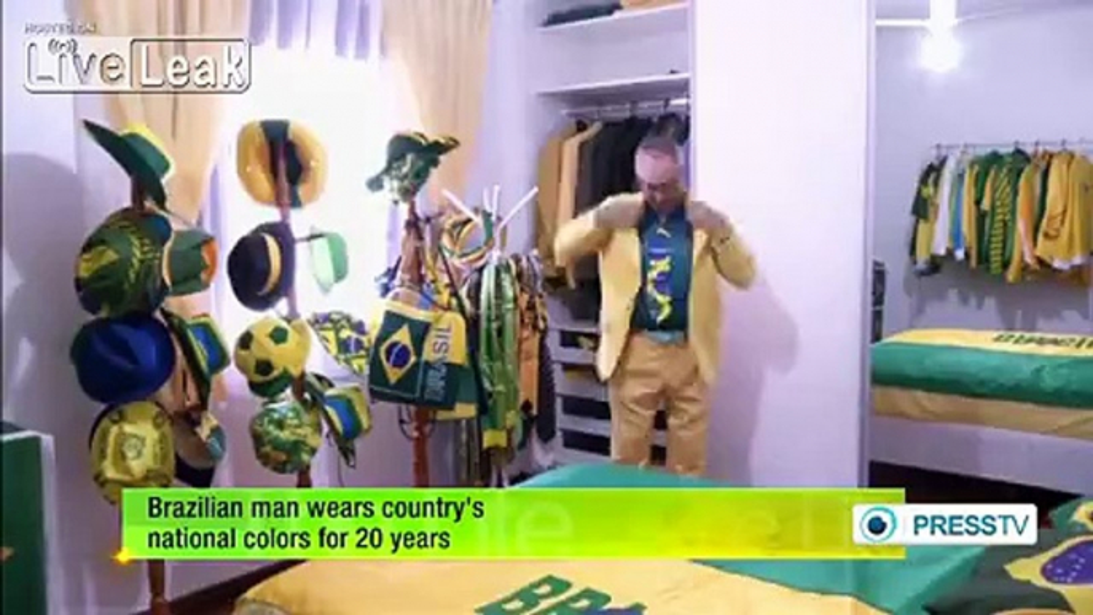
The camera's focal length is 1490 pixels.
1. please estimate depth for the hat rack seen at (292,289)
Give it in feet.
Approximately 16.0 ft
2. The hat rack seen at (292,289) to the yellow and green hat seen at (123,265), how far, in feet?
Approximately 1.8 ft
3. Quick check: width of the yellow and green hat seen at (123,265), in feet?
Approximately 0.9 ft
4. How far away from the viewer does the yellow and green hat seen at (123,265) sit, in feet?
Approximately 15.1 ft
